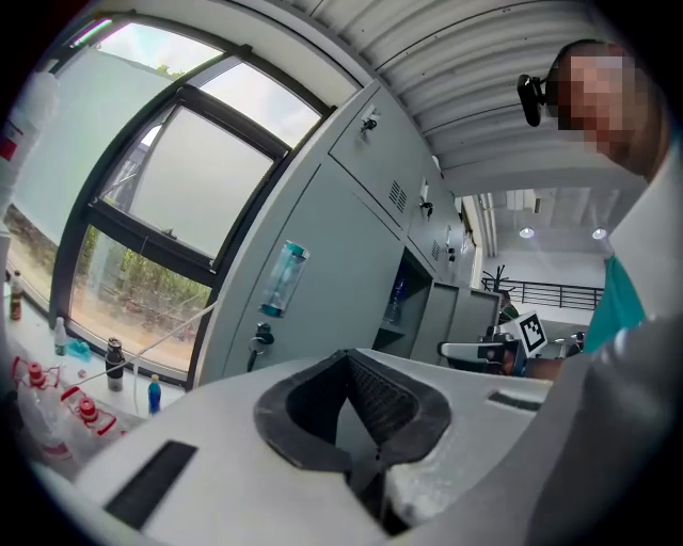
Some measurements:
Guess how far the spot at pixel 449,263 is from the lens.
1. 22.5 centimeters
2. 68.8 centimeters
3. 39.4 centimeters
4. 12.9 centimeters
2.
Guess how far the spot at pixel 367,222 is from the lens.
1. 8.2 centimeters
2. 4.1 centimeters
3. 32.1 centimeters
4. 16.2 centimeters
3.
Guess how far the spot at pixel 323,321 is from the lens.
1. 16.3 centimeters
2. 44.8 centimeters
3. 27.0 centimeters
3.
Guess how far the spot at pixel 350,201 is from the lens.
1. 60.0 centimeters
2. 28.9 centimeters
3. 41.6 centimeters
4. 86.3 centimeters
2.
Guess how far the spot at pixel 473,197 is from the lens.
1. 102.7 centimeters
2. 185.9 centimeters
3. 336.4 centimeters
3.
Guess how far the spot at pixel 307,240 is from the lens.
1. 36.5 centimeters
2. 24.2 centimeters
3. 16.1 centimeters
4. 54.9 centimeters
2.
